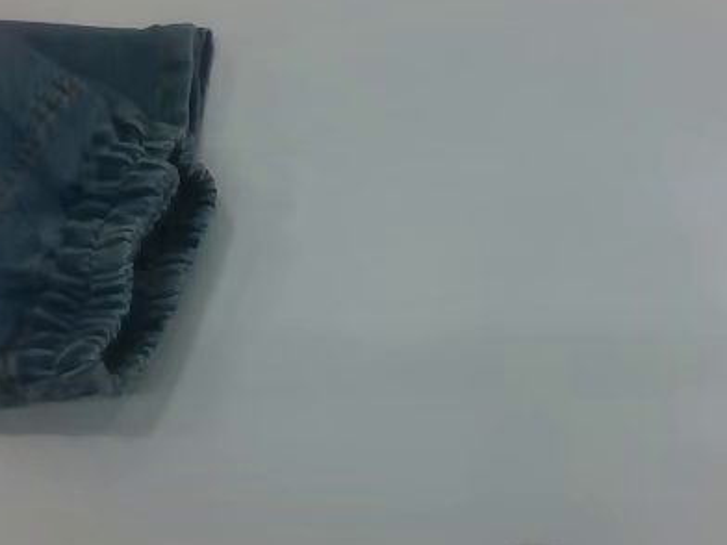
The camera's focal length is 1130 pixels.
Tell me: the point at (696, 488) or the point at (681, 182), which is nearer the camera?
=> The point at (696, 488)
Please compute the straight-line distance between the point at (6, 264) and the point at (119, 345). Report lengths in meters.
=> About 0.061 metres
Distance, the point at (681, 182) to the point at (637, 169)? Report lengths in meters.
=> About 0.020 metres
Find out if the point at (56, 308) is farther than 1 metre from the camera
Reply YES or NO.
=> NO
Measure the point at (56, 308) to the point at (696, 488), straight line. Report lengths in meters.
=> About 0.261 metres
Depth estimate for the point at (637, 169), please. Report lengths in meters.
=> About 0.512 metres
Give me the range from the camera to the point at (6, 264). Report lengths in meters.
=> About 0.477 metres
